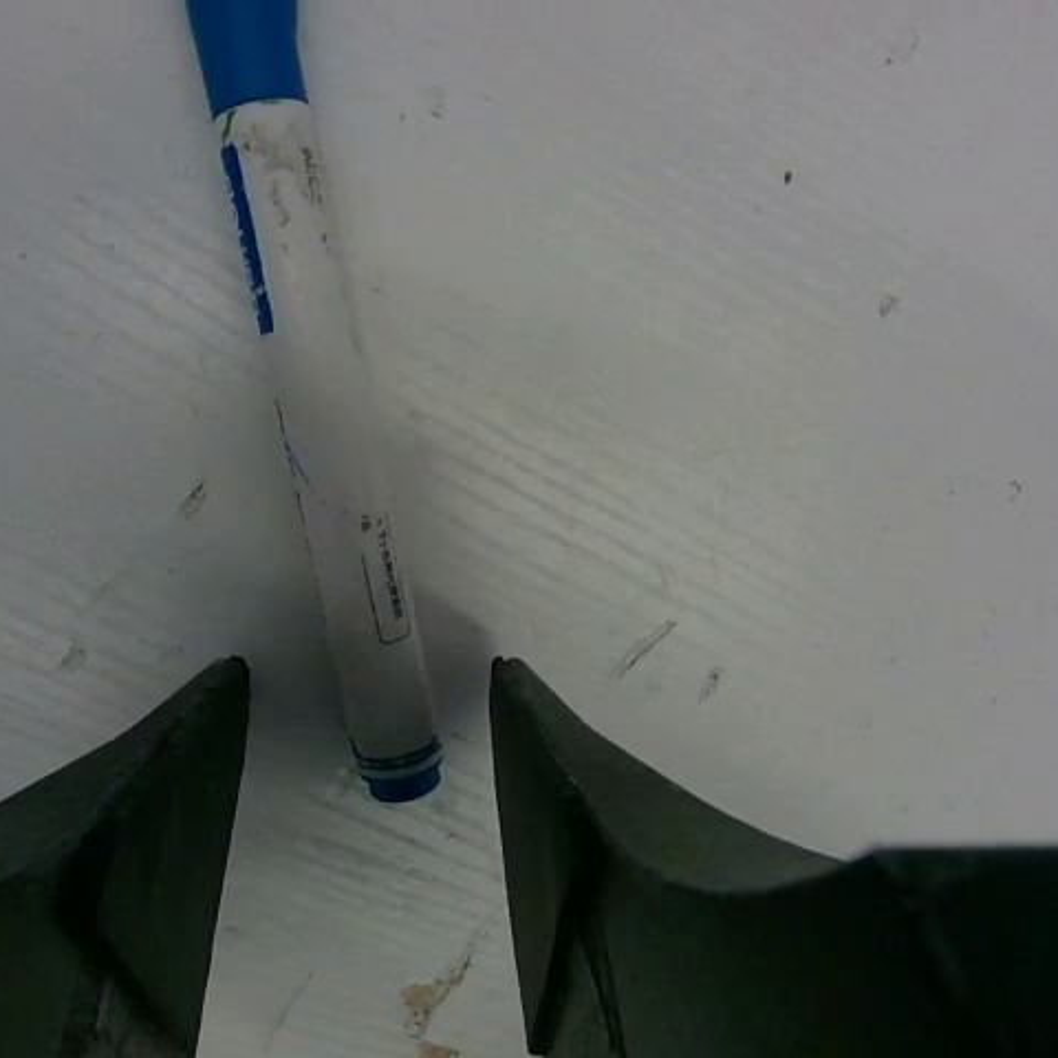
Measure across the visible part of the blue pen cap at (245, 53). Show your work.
Actual size ≈ 1.4 cm
Edges: (199, 58), (296, 49)
Size in pixels = √((296 - 199)² + (58 - 49)²) = 97 px
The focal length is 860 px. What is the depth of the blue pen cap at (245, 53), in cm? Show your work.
Distance = focal length · actual size / size in pixels = 860 · 1.4 / 97 = 12.4 cm
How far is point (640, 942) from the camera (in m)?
0.060
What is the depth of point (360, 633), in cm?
13.9
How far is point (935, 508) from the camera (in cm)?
16.3
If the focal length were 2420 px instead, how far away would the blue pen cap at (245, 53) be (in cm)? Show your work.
Distance = focal length · actual size / size in pixels = 2420 · 1.4 / 97 = 34.9 cm
